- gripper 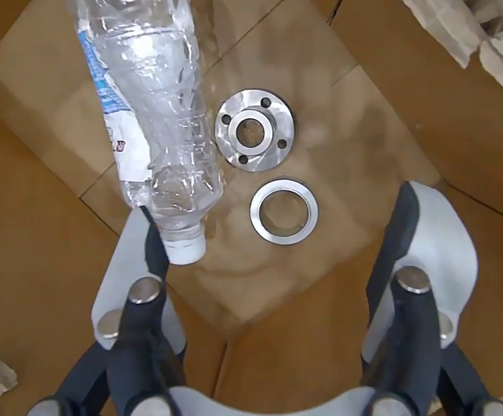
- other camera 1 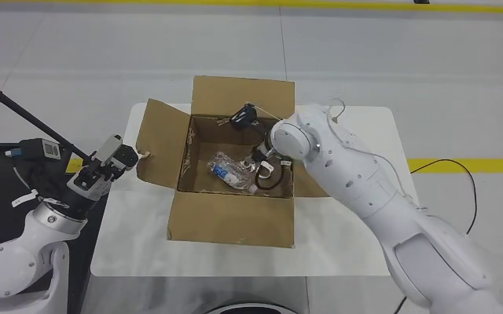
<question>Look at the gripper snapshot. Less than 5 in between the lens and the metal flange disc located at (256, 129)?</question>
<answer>no</answer>
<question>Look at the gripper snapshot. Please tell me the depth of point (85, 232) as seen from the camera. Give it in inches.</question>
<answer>10.1 in</answer>
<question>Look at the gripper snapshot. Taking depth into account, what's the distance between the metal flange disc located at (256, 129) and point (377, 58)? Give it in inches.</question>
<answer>3.8 in</answer>
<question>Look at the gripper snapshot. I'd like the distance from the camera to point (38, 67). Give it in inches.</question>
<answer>9.4 in</answer>
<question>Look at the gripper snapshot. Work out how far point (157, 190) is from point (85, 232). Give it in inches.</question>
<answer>3.2 in</answer>
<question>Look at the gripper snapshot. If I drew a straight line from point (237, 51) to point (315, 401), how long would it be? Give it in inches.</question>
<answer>8.6 in</answer>
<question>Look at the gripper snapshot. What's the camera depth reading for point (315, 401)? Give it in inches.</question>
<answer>7.1 in</answer>
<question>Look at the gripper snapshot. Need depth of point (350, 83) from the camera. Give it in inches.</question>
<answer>8.3 in</answer>
